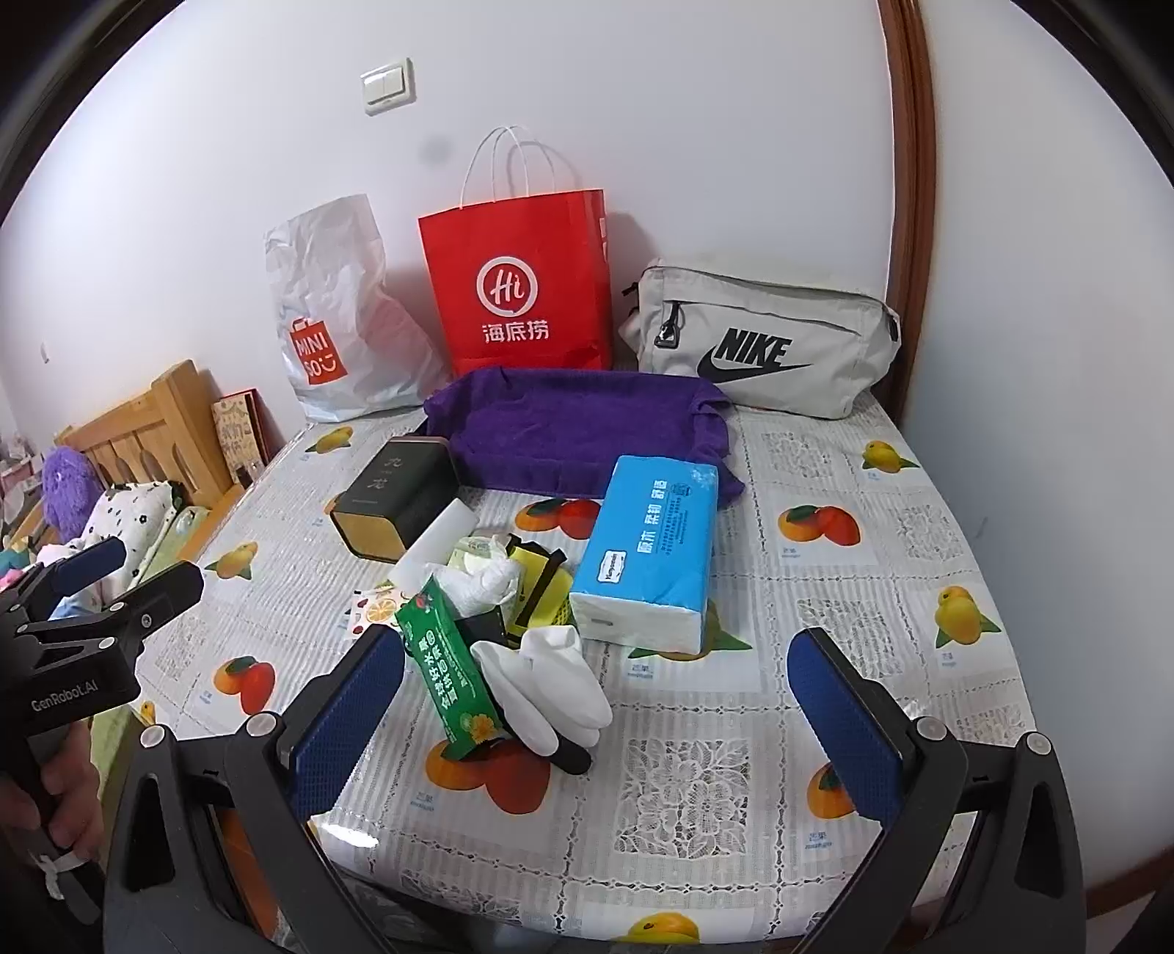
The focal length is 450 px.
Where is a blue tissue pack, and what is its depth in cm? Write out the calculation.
Pixel: (642, 581)
Opposite edges: (587, 546), (709, 559)
Span in the image = √((709 - 587)² + (559 - 546)²) = 123 px
True span ≈ 8.6 cm
Distance = focal length · true span / span in the image = 450 · 8.6 / 123 = 31.5 cm
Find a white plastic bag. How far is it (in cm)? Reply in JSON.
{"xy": [356, 356], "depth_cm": 52.8}
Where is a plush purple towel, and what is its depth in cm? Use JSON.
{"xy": [519, 428], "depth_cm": 54.7}
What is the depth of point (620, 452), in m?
0.49
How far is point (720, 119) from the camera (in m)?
0.46
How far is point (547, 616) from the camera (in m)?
0.31
